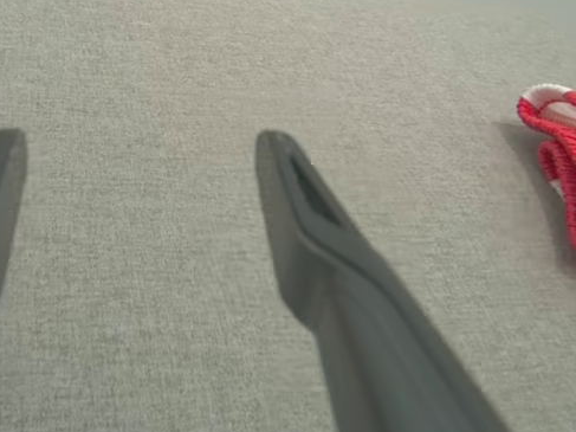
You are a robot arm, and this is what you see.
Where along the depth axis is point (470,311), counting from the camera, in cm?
Estimated at 23.9cm.
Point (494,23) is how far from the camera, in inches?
Its depth is about 17.1in.
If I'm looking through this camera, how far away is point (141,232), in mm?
The depth is 201mm.
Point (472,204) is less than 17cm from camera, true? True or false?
False.
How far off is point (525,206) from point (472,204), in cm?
About 3.0cm, straight-line.
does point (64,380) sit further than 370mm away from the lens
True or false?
False.
